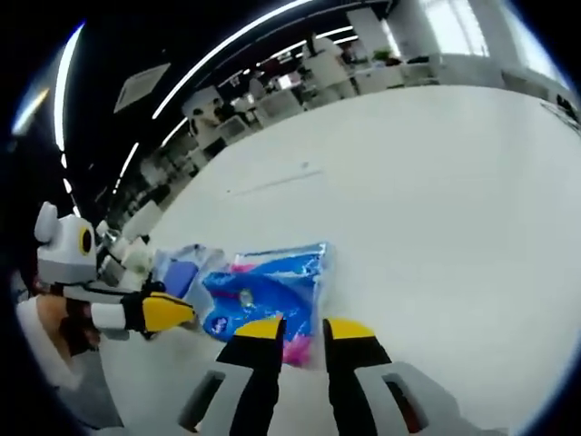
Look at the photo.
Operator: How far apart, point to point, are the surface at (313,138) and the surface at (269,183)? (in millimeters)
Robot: 181 millimeters
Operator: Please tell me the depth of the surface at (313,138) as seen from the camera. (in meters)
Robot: It's about 0.434 meters away.
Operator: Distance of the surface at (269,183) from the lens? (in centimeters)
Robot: Depth: 35.2 centimeters.
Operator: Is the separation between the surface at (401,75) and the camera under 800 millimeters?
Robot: no
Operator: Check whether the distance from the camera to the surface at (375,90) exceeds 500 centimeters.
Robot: no
